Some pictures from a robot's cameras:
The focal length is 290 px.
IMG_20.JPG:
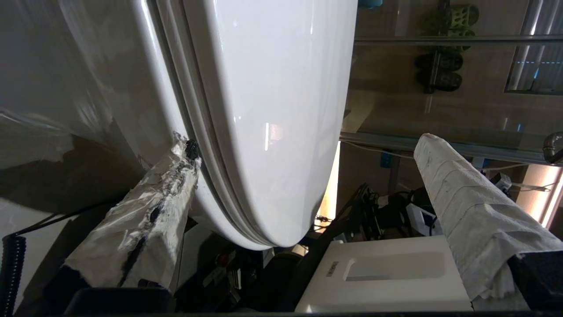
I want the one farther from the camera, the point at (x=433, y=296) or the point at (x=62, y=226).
point at (x=62, y=226)
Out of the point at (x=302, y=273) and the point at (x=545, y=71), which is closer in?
point at (x=302, y=273)
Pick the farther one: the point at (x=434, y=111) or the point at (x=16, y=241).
point at (x=434, y=111)
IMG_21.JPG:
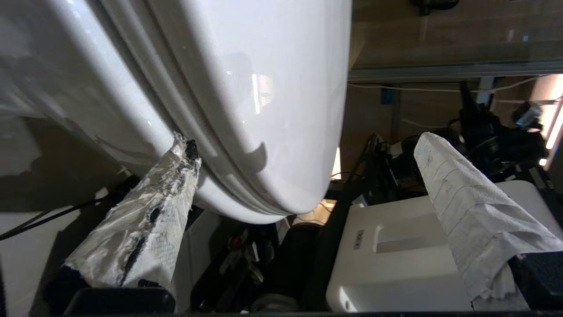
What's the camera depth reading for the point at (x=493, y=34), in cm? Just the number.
122.3
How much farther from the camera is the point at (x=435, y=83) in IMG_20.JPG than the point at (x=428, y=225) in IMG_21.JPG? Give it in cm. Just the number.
101.1
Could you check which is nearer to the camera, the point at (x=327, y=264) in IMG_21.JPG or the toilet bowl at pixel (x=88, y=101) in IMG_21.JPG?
toilet bowl at pixel (x=88, y=101) in IMG_21.JPG
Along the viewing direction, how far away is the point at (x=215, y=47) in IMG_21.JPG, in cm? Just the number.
11.3
